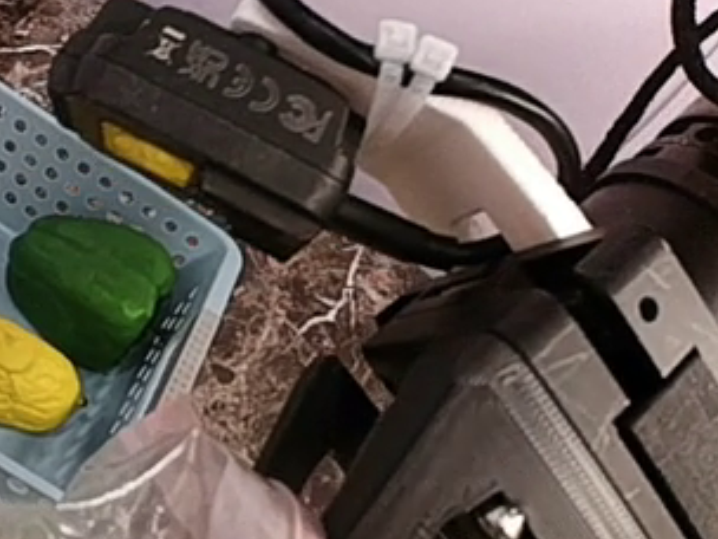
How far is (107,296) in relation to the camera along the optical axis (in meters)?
0.394

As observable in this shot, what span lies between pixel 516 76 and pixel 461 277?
611 mm

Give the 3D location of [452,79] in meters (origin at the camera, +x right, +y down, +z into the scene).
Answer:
(0.016, -0.031, 0.132)

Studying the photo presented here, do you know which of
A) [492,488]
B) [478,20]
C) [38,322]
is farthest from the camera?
[478,20]

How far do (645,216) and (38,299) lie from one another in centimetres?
34.5

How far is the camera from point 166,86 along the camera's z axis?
123mm

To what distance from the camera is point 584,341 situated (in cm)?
9.9

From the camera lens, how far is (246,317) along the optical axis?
0.551 metres

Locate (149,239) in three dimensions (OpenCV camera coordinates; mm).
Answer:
(-115, -17, 438)

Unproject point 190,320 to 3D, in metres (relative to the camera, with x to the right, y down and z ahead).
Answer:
(-0.085, 0.025, 0.400)

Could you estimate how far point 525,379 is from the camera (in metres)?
0.097

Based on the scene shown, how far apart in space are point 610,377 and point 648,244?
0.061 feet

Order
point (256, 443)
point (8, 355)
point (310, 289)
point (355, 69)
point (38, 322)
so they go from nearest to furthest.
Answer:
point (355, 69), point (8, 355), point (38, 322), point (256, 443), point (310, 289)

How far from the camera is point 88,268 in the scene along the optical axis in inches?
15.75

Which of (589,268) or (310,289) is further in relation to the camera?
(310,289)

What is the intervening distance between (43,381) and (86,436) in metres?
0.056

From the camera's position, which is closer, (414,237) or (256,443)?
(414,237)

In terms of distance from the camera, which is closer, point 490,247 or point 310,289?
point 490,247

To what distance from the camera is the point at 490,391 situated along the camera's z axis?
96 mm

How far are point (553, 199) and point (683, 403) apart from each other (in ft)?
0.137

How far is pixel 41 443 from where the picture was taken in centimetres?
37.8

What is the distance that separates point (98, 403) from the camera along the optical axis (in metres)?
0.416

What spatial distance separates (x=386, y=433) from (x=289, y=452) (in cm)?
6.7
